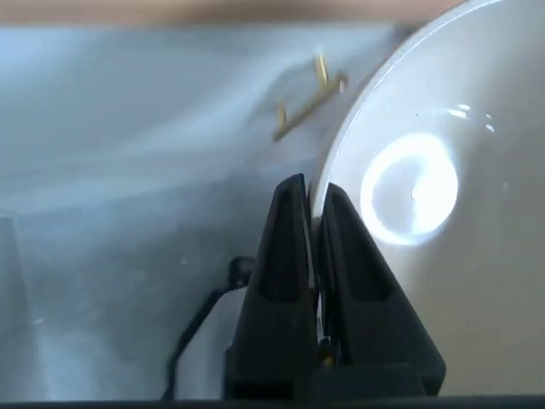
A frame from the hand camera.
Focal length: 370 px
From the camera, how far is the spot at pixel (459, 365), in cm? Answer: 15.7
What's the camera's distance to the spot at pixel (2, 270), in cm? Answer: 64.9
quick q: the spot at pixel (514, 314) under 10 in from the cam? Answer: Yes.
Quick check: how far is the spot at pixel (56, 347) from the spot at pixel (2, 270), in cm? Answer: 20.6
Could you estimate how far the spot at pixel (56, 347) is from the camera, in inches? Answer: 29.7
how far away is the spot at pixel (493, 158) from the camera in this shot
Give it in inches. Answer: 6.6
